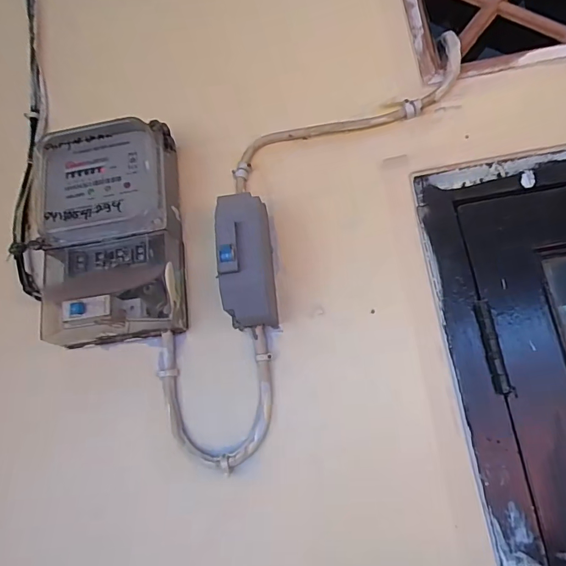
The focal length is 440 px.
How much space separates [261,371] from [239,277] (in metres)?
0.097

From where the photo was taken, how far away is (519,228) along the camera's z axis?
422 mm

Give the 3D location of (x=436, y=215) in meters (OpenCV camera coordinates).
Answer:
(0.151, -0.067, 0.435)

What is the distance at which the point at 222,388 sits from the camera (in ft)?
1.369

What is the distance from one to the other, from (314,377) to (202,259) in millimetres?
165

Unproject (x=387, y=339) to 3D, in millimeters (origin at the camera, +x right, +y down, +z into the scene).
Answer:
(97, 53, 409)

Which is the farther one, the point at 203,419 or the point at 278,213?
the point at 278,213

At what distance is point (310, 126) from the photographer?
1.540 ft

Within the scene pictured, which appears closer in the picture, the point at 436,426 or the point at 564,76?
the point at 436,426

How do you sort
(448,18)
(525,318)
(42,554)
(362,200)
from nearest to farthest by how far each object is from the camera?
(42,554) < (525,318) < (362,200) < (448,18)

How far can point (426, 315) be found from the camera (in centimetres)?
40.9

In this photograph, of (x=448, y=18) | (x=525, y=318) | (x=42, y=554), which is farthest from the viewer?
(x=448, y=18)

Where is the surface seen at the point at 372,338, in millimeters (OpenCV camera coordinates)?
(84, 52, 410)

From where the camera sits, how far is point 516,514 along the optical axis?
356 mm

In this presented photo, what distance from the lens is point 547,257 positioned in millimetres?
411

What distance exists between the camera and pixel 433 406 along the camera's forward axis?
38.7 centimetres

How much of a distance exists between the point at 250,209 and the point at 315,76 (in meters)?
0.204

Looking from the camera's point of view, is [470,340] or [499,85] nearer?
[470,340]

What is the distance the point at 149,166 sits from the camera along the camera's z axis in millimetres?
416

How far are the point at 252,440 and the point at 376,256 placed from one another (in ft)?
0.688

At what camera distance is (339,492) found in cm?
38.9

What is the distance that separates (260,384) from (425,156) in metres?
0.282

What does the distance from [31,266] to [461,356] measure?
0.447m
